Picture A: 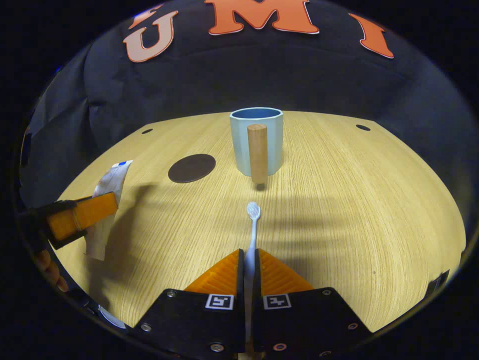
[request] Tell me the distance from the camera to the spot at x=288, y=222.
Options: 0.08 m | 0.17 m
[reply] 0.17 m
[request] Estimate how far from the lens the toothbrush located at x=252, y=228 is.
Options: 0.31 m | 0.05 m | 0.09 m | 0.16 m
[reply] 0.16 m
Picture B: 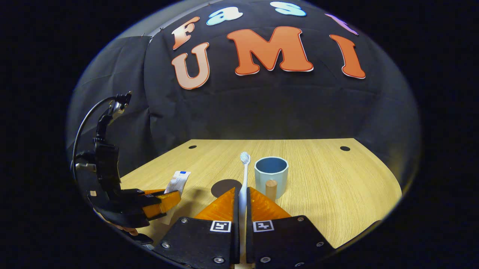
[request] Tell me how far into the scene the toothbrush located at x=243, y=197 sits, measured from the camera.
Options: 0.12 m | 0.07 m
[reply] 0.12 m
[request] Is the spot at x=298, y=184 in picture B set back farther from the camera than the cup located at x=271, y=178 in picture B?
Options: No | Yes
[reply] Yes
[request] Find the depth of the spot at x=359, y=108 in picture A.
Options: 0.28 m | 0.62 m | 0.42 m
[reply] 0.42 m
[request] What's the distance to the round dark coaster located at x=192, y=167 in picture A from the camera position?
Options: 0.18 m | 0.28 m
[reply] 0.28 m
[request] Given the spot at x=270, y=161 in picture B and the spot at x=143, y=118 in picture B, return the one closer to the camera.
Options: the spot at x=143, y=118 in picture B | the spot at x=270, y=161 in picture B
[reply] the spot at x=270, y=161 in picture B
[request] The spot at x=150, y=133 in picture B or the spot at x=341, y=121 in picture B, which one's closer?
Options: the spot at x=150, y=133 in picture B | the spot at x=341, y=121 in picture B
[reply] the spot at x=341, y=121 in picture B
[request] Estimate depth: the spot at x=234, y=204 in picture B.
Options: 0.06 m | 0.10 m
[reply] 0.10 m
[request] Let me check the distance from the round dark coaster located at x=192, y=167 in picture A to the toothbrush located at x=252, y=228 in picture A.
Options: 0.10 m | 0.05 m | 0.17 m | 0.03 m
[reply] 0.17 m
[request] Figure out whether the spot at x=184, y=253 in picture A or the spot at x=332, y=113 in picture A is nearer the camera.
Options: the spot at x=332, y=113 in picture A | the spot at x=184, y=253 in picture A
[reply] the spot at x=184, y=253 in picture A
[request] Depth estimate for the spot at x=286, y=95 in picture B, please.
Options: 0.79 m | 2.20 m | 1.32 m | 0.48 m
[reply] 0.48 m
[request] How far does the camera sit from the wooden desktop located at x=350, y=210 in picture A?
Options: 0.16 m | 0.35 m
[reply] 0.16 m
